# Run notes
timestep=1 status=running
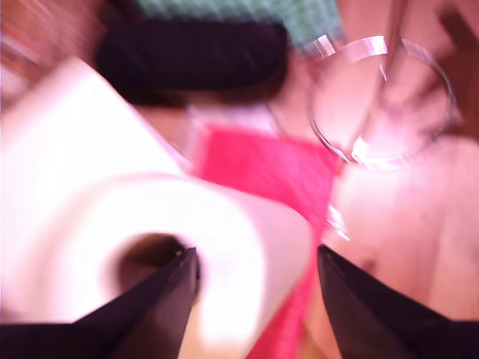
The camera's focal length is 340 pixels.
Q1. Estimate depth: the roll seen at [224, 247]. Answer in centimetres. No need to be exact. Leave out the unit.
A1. 14

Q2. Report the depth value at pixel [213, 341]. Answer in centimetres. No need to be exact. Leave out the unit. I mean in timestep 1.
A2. 13

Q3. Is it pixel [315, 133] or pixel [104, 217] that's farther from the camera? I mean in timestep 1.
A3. pixel [315, 133]

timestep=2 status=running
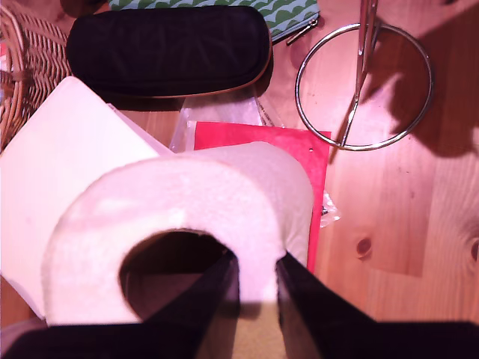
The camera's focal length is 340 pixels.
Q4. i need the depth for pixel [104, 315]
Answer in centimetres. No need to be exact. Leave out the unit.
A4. 12

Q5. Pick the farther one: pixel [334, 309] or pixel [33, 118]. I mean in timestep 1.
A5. pixel [33, 118]

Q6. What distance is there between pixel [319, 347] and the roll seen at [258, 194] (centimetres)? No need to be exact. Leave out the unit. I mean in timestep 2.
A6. 6

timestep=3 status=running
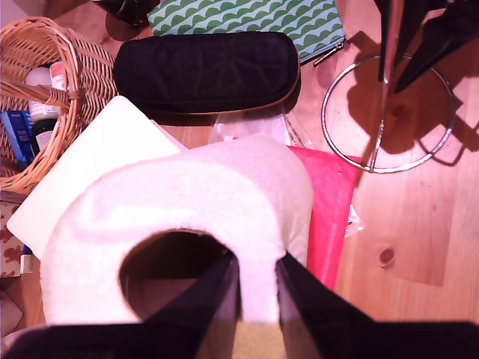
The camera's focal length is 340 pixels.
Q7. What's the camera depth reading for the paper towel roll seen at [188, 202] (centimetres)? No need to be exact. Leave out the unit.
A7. 12

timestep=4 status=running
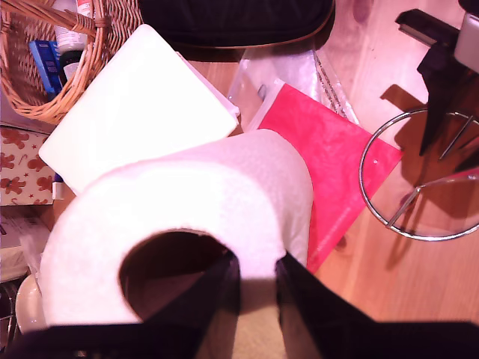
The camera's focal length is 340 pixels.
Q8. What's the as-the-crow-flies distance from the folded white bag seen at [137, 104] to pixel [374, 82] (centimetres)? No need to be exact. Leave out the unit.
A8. 26

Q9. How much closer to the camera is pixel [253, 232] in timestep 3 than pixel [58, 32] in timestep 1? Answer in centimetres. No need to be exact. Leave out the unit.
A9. 25

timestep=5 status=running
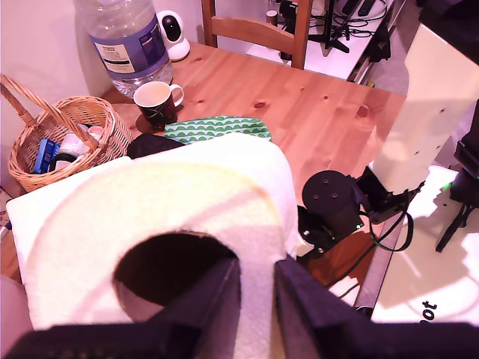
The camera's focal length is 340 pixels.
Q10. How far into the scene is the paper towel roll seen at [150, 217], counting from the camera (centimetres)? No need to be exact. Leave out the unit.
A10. 11

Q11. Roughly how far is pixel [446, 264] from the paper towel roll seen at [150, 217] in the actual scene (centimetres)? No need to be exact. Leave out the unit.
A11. 56

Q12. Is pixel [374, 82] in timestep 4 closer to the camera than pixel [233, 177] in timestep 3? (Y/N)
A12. N

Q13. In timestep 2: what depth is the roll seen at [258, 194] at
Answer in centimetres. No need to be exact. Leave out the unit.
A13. 12

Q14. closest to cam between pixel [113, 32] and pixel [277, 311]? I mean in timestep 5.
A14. pixel [277, 311]

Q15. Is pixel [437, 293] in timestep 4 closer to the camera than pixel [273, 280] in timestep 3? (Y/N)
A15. N

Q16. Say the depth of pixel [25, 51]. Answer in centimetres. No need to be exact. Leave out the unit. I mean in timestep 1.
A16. 32

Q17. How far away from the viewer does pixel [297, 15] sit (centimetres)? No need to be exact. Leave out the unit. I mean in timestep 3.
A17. 41

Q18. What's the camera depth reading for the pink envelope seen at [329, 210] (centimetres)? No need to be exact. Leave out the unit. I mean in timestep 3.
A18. 39

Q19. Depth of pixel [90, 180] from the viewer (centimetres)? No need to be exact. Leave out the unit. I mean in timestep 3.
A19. 39

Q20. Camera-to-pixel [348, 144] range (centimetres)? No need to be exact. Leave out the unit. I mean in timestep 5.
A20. 71

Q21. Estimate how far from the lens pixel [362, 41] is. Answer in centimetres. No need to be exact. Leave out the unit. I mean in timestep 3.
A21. 40

